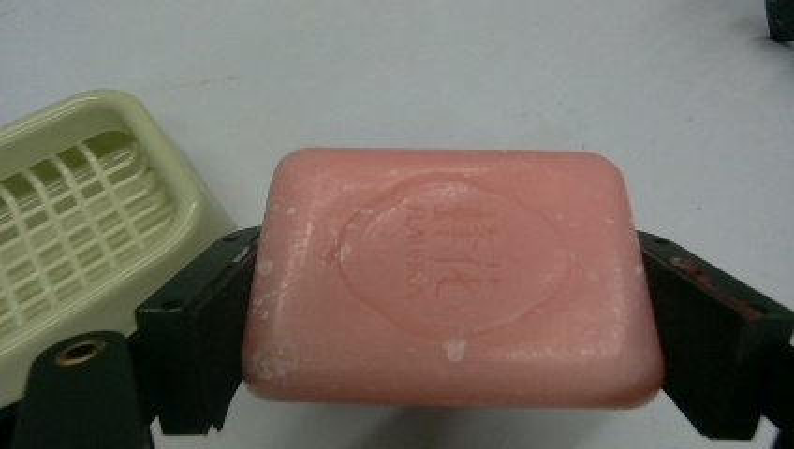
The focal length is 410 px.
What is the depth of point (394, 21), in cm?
21.6
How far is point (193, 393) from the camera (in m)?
0.063
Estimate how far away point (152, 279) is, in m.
0.119
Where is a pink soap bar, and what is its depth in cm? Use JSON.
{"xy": [450, 294], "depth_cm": 6.7}
